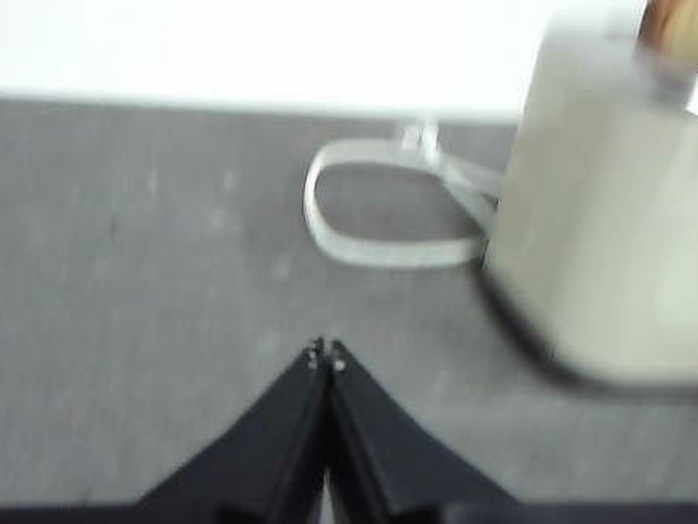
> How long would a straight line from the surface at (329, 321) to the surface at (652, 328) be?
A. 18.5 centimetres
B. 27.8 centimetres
A. 18.5 centimetres
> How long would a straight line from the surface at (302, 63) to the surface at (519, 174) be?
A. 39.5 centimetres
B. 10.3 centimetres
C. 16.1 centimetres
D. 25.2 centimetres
A. 39.5 centimetres
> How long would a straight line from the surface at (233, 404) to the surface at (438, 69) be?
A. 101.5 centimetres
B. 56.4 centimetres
B. 56.4 centimetres
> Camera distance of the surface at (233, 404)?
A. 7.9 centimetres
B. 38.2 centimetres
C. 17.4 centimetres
B. 38.2 centimetres
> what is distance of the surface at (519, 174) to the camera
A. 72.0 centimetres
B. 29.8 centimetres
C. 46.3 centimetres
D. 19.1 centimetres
C. 46.3 centimetres
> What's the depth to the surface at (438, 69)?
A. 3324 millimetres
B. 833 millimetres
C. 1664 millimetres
B. 833 millimetres
